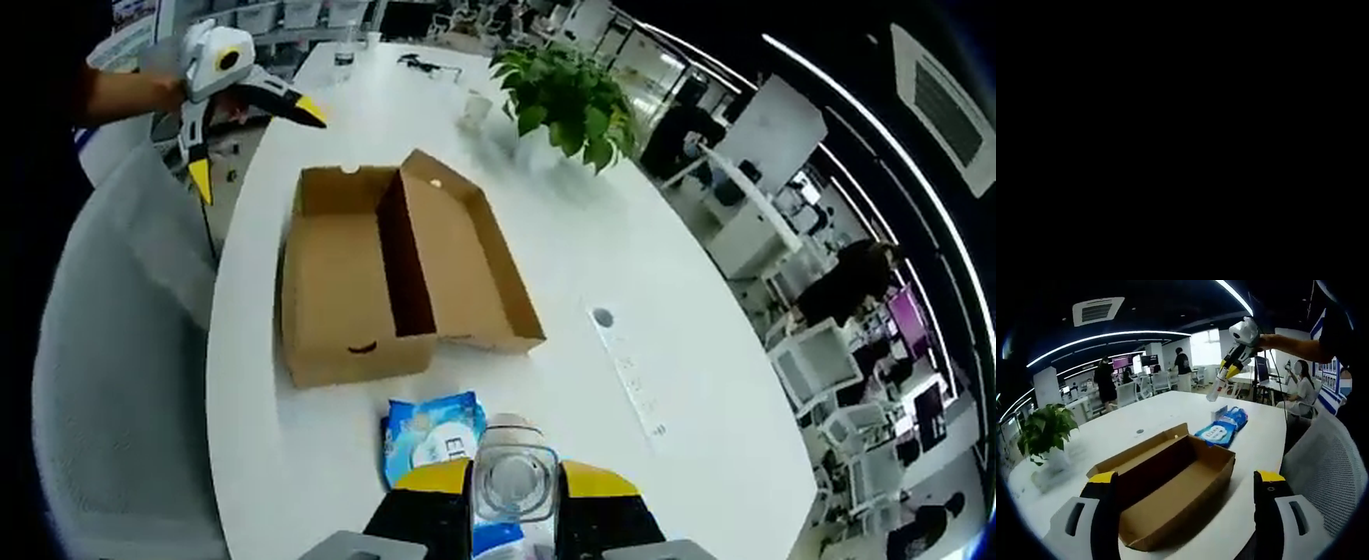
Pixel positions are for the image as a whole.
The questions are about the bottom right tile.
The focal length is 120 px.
Need to know the nearer one: the open brown cardboard shoe box at [1171, 480] or the white table at [1113, 435].
open brown cardboard shoe box
So which is further, the point at [1199, 483] or the point at [1090, 401]?
point at [1090, 401]
What is the depth separation between the point at [1221, 459] and the point at [1086, 428], the farther of the two? I need it in centimeters.
38.5
Compare the depth of the point at [1178, 332] and the point at [1175, 432]. Which is farther?
point at [1178, 332]
what's the real distance the open brown cardboard shoe box at [1171, 480] to the point at [1199, 483]
I need it in centimeters.
7.6
